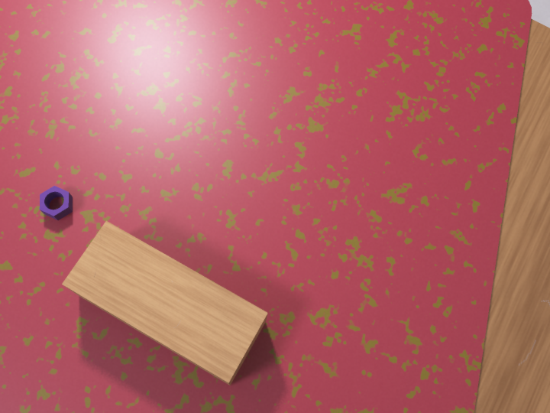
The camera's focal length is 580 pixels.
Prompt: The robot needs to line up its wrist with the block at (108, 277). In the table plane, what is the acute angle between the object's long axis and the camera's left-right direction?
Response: ~29°.

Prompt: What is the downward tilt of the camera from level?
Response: ~70°.

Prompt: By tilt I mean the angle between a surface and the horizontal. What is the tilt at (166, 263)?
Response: ~0°.

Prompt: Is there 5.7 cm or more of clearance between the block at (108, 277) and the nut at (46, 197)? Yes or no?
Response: No.

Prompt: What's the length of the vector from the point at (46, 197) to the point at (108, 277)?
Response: ~7.3 cm.

